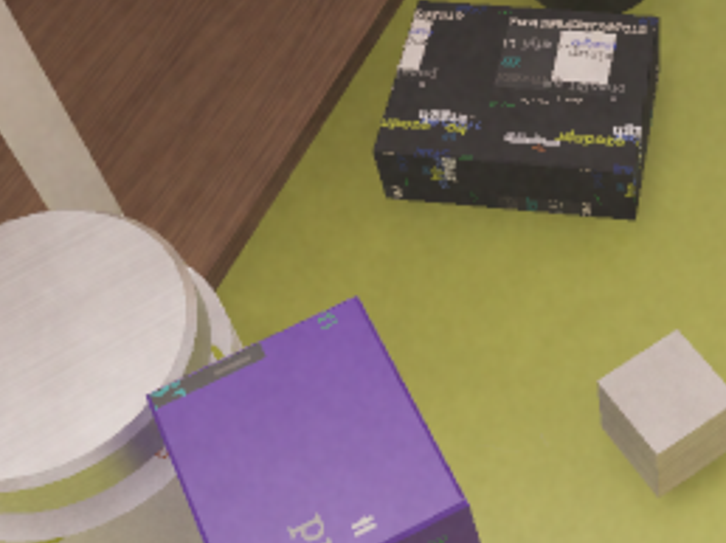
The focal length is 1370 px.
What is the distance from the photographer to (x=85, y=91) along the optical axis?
1.725 feet

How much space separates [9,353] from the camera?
315 millimetres

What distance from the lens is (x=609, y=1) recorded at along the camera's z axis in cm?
50.8

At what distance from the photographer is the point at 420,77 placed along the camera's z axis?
1.564 ft

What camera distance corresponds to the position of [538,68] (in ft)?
1.54
